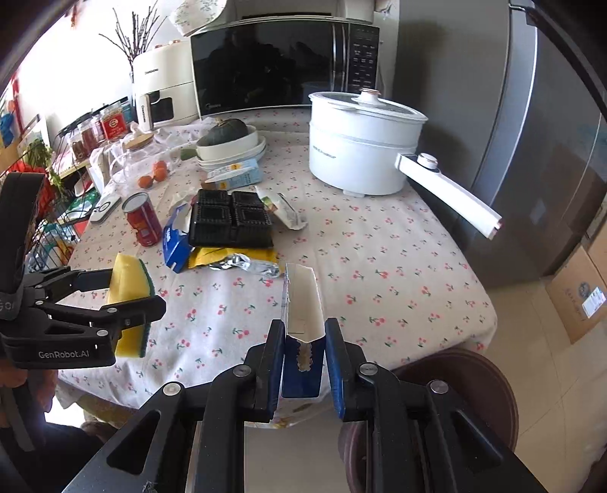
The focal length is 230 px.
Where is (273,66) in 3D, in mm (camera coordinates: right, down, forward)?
(-73, -467, 392)

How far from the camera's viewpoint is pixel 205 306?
269 millimetres

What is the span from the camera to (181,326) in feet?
0.823

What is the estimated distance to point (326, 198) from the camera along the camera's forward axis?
1.369 ft

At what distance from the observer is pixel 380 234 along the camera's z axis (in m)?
0.358

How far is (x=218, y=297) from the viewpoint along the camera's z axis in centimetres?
27.4

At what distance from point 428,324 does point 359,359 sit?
0.210 metres

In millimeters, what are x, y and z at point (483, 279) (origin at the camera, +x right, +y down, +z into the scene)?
(527, 37, 541)

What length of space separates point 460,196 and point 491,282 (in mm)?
480

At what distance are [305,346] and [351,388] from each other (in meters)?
0.041

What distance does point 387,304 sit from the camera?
269mm

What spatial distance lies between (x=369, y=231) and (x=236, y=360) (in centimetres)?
26.9

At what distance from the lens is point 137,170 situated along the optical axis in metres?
0.456

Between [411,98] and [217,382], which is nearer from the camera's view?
[217,382]

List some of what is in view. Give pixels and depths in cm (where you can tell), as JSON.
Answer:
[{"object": "round stool", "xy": [487, 392], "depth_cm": 23.2}, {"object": "microwave", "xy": [280, 65]}, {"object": "opened blue carton", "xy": [302, 310], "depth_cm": 12.7}]

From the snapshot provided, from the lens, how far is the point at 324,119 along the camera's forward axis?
348mm

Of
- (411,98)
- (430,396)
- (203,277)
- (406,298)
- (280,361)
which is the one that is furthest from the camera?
(411,98)

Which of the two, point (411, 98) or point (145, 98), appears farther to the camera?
point (411, 98)
